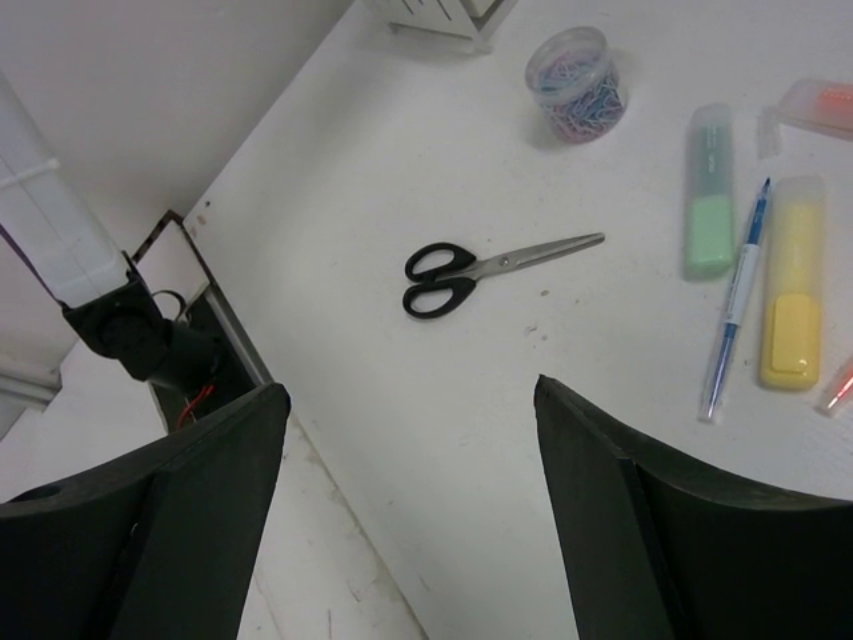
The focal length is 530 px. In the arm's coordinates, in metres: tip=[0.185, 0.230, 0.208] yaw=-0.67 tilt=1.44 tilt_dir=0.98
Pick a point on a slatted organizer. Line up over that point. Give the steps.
Slatted organizer: at (467, 26)
Spot straight below the gripper: (605, 506)
Offset right in the image ≈ -0.034 m
Offset up in the image ≈ 0.417 m
Image right, in the arm's axes = (cos(yaw), sin(yaw)) = (cos(-0.67), sin(-0.67)) = (0.784, -0.621)
Image up, in the arm's axes = (-sin(yaw), cos(yaw)) = (0.621, 0.784)
Move = offset right × image right + offset up × image up = -0.034 × (0.784, -0.621) + 0.417 × (0.621, 0.784) = (0.232, 0.348) m
Target = tip + move = (0.185, 0.230) + (0.232, 0.348) = (0.417, 0.578) m
Distance to move = √(0.232² + 0.348²) = 0.418 m
Lined up before moving (within 0.02 m)? 0.418 ≥ 0.02, so no
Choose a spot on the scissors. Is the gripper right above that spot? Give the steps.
Scissors: at (457, 276)
Spot straight below the gripper: (605, 506)
Offset right in the image ≈ -0.076 m
Offset up in the image ≈ 0.175 m
Image right, in the arm's axes = (cos(yaw), sin(yaw)) = (cos(-0.67), sin(-0.67)) = (0.784, -0.621)
Image up, in the arm's axes = (-sin(yaw), cos(yaw)) = (0.621, 0.784)
Move = offset right × image right + offset up × image up = -0.076 × (0.784, -0.621) + 0.175 × (0.621, 0.784) = (0.049, 0.184) m
Target = tip + move = (0.185, 0.230) + (0.049, 0.184) = (0.234, 0.414) m
Distance to move = √(0.049² + 0.184²) = 0.190 m
Lined up (within 0.02 m)? 0.190 ≥ 0.02, so no
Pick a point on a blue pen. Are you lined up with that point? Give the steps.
Blue pen: at (748, 267)
Spot straight below the gripper: (605, 506)
Offset right in the image ≈ 0.103 m
Offset up in the image ≈ 0.111 m
Image right, in the arm's axes = (cos(yaw), sin(yaw)) = (cos(-0.67), sin(-0.67)) = (0.784, -0.621)
Image up, in the arm's axes = (-sin(yaw), cos(yaw)) = (0.621, 0.784)
Move = offset right × image right + offset up × image up = 0.103 × (0.784, -0.621) + 0.111 × (0.621, 0.784) = (0.150, 0.023) m
Target = tip + move = (0.185, 0.230) + (0.150, 0.023) = (0.335, 0.253) m
Distance to move = √(0.150² + 0.023²) = 0.152 m
Lined up (within 0.02 m)? 0.152 ≥ 0.02, so no
